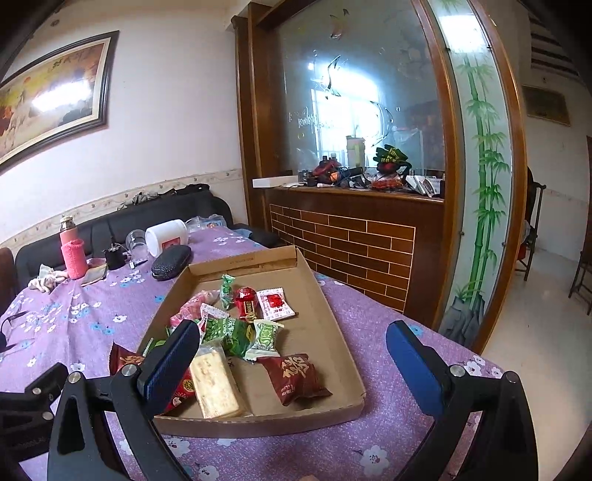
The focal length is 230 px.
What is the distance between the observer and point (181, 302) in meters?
0.322

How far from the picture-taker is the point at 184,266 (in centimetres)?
47.0

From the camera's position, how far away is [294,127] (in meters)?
1.319

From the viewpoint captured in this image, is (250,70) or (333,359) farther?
(250,70)

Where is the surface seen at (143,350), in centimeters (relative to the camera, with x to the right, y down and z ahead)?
(-16.1, 10.2, 19.2)

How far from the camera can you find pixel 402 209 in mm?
752

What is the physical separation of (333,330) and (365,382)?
0.201ft

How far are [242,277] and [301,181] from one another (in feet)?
3.682

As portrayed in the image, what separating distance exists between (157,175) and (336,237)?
1446 mm

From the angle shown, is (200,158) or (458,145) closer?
(458,145)

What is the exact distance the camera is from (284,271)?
40.2cm

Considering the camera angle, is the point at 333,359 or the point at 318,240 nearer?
the point at 333,359

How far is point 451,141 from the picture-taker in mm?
528

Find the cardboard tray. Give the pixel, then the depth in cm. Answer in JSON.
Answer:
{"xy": [333, 333], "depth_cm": 21.7}

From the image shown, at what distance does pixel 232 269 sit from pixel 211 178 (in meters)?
1.625

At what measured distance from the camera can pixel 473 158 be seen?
0.576 metres

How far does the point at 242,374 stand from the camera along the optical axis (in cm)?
19.9

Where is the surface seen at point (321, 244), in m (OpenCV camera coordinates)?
(0.142, -0.054, 1.111)
